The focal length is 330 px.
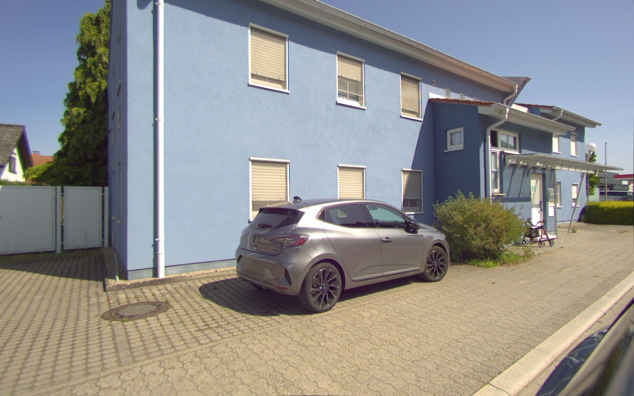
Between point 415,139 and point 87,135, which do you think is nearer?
point 415,139

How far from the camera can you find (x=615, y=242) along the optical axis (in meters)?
10.4

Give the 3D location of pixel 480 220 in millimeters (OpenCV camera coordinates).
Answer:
(3747, 577, 7339)

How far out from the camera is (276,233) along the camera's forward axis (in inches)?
164

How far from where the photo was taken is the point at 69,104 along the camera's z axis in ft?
45.5

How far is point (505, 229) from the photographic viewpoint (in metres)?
7.29

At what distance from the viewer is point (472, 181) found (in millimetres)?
9378

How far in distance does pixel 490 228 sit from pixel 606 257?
126 inches

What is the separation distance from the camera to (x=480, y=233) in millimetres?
7279

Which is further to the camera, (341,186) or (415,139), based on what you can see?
(415,139)

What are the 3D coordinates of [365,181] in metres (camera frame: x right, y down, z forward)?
(1.40, -0.31, 8.69)

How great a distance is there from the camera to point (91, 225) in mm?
9926

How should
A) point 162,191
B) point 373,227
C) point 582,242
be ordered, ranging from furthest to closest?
1. point 582,242
2. point 162,191
3. point 373,227

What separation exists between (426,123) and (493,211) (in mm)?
3797

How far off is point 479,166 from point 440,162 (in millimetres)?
1257

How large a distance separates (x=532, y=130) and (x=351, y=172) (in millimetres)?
6963

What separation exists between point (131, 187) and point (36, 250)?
6064mm

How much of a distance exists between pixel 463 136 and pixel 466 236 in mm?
3581

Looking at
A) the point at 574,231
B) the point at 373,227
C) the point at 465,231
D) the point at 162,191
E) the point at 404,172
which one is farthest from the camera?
the point at 574,231

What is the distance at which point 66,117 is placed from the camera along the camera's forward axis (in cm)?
1310

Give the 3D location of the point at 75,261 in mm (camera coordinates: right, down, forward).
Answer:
(-5590, 1532, 7733)

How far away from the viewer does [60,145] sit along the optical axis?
13.0 m

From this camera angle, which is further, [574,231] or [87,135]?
[574,231]
